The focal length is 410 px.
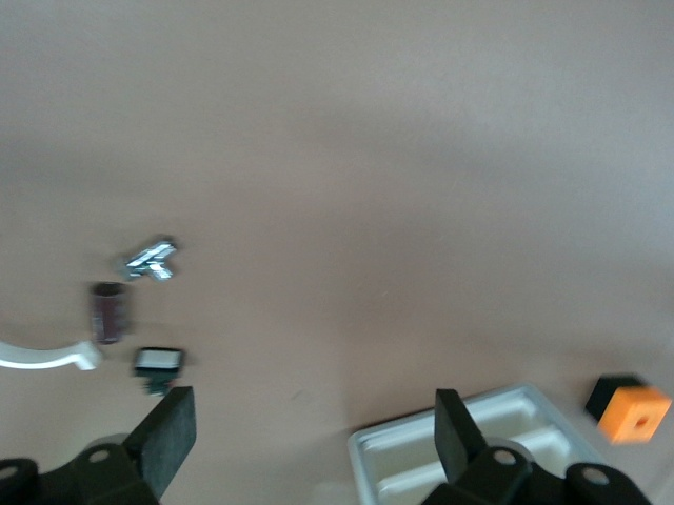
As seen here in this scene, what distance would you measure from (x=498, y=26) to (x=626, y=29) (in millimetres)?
145

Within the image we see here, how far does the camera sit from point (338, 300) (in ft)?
1.621

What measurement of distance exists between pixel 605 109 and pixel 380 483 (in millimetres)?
518

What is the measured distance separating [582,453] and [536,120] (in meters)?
0.418

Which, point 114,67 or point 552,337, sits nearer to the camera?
point 114,67

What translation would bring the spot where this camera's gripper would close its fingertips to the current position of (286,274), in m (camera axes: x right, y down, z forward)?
(-0.050, -0.043, 0.301)

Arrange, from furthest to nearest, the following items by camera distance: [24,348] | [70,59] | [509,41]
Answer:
[24,348], [509,41], [70,59]

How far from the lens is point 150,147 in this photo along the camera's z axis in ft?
1.254

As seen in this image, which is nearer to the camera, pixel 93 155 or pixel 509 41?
pixel 93 155

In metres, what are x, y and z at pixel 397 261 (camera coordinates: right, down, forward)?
(0.068, 0.005, 0.487)

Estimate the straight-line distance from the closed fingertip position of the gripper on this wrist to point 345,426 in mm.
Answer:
462

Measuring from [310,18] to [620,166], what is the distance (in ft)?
1.327

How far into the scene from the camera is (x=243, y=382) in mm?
518

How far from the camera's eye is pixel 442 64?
40.2 centimetres

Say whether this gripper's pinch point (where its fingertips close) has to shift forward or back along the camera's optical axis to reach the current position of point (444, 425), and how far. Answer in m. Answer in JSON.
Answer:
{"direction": "back", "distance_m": 0.026}

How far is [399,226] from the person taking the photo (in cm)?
46.8

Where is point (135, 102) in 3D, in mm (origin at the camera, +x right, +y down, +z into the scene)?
(-184, -139, 364)

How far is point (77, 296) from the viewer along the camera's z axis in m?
0.429

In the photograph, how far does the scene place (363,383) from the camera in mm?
559

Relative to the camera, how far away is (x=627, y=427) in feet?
2.024

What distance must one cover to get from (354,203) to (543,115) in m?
0.230

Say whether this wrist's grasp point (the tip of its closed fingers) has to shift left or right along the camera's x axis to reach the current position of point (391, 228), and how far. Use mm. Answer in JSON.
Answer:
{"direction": "right", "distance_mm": 68}

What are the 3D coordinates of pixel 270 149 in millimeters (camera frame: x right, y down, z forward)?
(-70, -106, 404)

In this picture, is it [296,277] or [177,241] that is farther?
[296,277]

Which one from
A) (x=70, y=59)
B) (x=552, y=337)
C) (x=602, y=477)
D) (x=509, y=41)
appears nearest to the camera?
(x=602, y=477)

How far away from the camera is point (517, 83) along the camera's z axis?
1.392 ft

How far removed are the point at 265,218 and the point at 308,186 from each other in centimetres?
5.6
